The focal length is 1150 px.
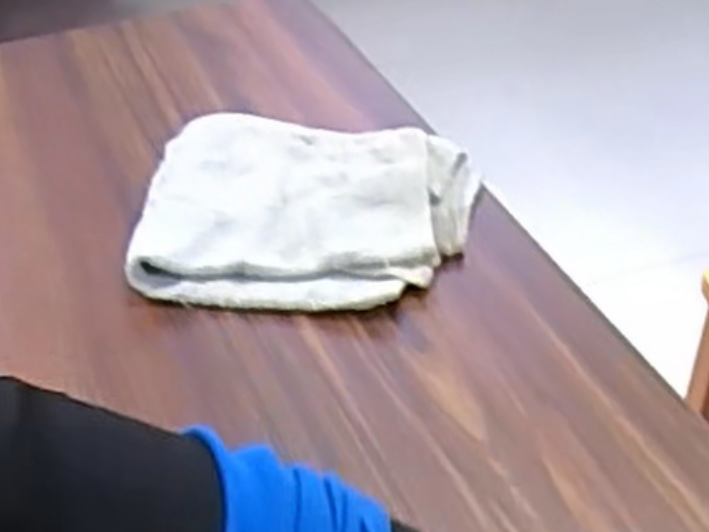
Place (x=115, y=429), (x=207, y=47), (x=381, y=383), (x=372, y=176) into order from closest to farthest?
(x=115, y=429), (x=381, y=383), (x=372, y=176), (x=207, y=47)

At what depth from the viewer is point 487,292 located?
65.1 cm

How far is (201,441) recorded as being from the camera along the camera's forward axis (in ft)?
1.225

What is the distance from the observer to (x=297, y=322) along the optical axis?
62.4cm

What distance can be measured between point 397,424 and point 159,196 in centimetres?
21.4

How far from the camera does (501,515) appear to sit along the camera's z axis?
526mm

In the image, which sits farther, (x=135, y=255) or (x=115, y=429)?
(x=135, y=255)

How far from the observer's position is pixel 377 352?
2.005ft

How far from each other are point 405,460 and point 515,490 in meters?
0.055

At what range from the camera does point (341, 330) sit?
62.0 centimetres

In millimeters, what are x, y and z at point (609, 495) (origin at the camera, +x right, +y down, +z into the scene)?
(114, 103, 533)

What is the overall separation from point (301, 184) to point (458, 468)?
0.708 feet

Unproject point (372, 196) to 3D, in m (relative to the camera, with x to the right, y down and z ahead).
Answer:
(0.010, -0.040, 0.673)

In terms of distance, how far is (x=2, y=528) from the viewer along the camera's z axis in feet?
1.006

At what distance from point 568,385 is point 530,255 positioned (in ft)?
0.388

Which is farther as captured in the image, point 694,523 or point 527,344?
point 527,344

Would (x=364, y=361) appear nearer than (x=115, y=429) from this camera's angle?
No

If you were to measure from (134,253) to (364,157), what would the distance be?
0.157m

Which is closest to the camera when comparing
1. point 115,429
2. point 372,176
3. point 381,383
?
point 115,429

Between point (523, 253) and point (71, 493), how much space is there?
0.405 meters

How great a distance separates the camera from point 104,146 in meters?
0.787

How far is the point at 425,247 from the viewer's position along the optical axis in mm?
646

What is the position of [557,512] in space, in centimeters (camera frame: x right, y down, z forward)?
(9.0, 10.9, 52.4)
